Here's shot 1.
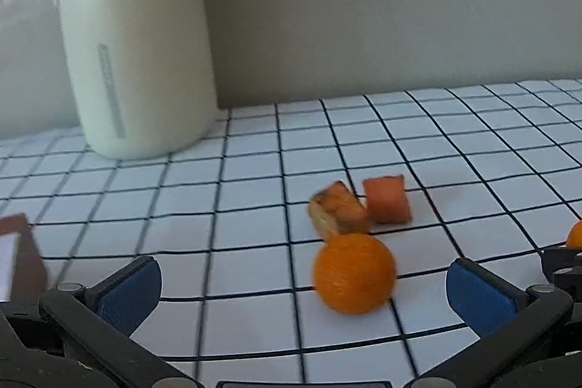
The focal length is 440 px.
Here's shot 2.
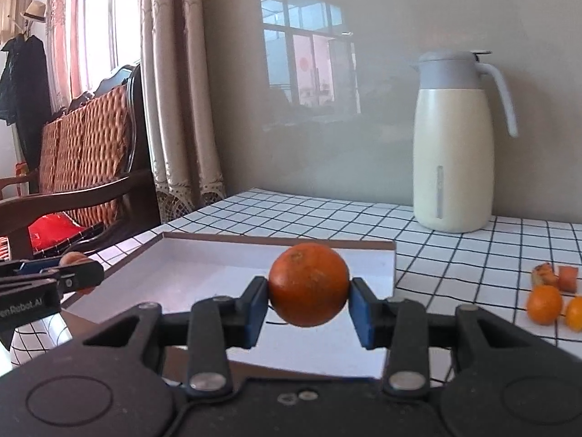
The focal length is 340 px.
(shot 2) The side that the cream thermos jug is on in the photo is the right.
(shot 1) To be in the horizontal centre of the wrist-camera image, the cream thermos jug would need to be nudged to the right.
